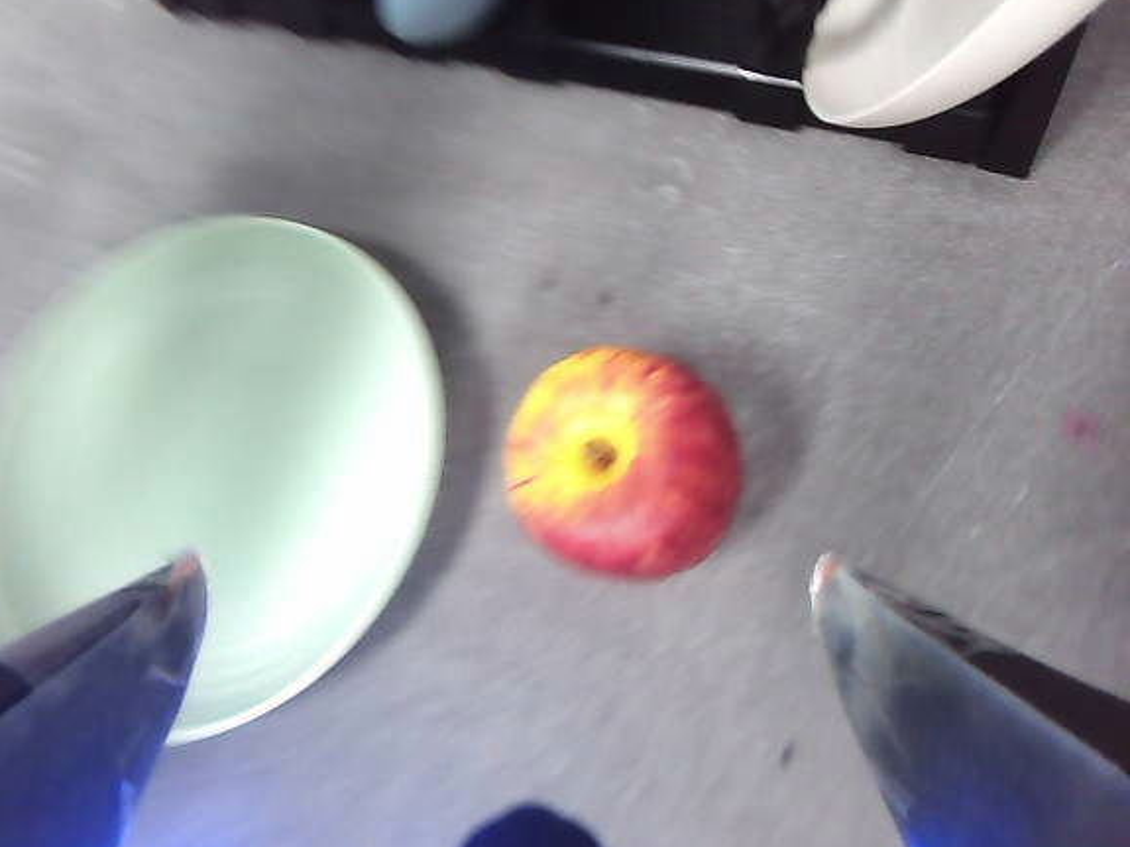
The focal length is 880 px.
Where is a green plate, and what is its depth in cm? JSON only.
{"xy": [197, 460], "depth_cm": 36.1}
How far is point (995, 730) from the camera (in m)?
0.093
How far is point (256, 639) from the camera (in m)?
0.327
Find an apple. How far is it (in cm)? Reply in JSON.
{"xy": [623, 460], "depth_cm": 24.9}
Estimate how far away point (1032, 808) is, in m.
0.088
